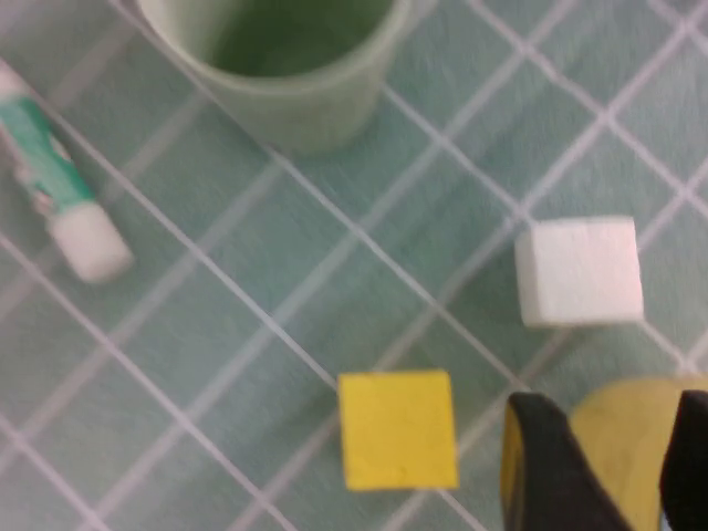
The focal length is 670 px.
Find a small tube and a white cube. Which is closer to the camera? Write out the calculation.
Small tube: at (61, 194), depth ≈ 26.7 cm
White cube: at (578, 272), depth ≈ 24.2 cm
Comparison: 24.2 < 26.7
Answer: white cube
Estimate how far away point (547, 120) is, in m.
0.292
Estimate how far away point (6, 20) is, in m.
0.303
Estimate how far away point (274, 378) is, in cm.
27.6
